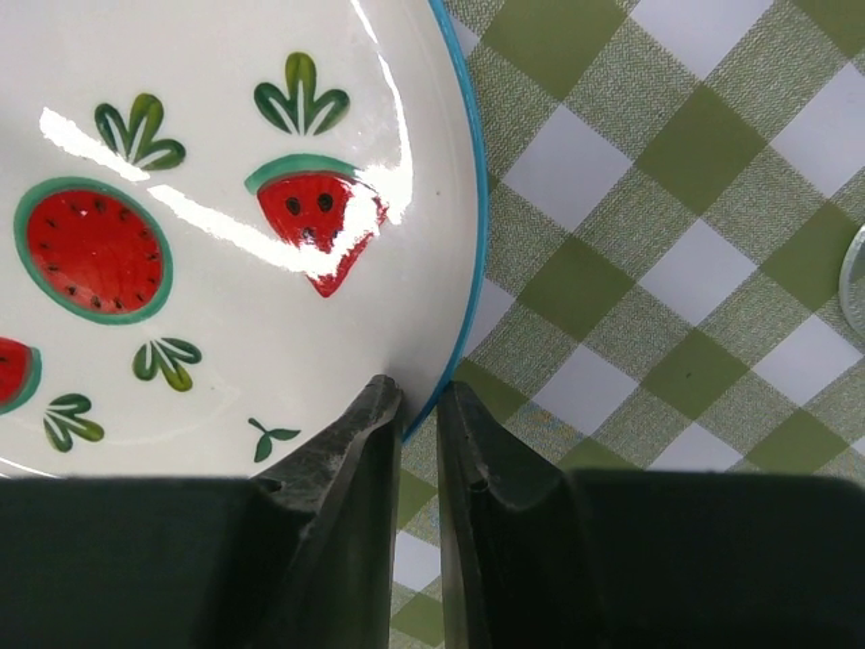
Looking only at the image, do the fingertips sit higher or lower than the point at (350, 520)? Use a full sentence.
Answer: The fingertips are higher in the image.
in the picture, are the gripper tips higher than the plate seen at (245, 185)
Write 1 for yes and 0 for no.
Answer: 0.
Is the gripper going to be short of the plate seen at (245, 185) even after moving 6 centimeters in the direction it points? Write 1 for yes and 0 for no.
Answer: 0
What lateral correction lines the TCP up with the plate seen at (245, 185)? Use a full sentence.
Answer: Measured sideways from the fingers, the position of the plate seen at (245, 185) is 4.3 centimeters left.
